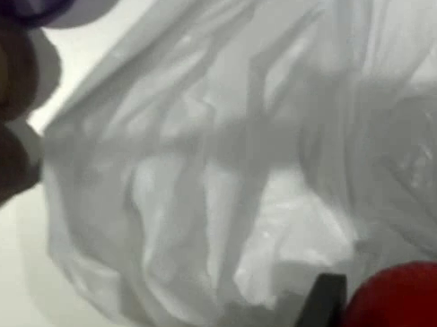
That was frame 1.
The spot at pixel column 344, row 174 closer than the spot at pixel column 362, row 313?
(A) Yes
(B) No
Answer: (B) No
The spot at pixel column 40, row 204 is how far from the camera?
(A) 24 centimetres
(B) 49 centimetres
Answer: (A) 24 centimetres
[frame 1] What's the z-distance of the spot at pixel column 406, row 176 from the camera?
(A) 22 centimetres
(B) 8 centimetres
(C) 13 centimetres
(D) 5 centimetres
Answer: (A) 22 centimetres
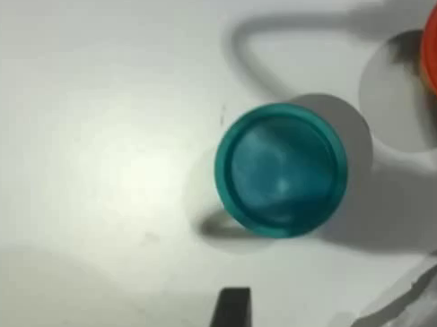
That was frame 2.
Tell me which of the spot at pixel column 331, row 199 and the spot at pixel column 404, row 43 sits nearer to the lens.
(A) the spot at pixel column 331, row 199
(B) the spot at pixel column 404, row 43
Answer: (A) the spot at pixel column 331, row 199
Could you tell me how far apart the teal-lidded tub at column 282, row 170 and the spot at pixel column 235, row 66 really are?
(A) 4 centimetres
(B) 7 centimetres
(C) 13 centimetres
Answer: (B) 7 centimetres
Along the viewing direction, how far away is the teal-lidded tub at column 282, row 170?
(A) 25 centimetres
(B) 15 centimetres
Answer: (A) 25 centimetres
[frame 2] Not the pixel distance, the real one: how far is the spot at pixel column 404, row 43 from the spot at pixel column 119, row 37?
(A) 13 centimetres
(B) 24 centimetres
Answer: (A) 13 centimetres
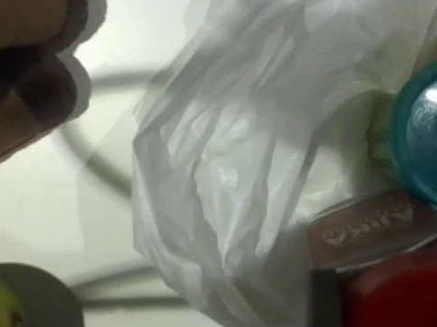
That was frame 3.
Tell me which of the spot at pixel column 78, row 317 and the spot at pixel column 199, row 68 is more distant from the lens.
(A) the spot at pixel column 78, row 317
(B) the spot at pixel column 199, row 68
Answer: (A) the spot at pixel column 78, row 317
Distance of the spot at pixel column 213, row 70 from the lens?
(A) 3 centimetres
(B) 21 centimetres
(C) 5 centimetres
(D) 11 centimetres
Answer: (B) 21 centimetres
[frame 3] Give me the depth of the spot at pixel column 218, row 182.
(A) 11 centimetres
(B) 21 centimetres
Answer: (B) 21 centimetres
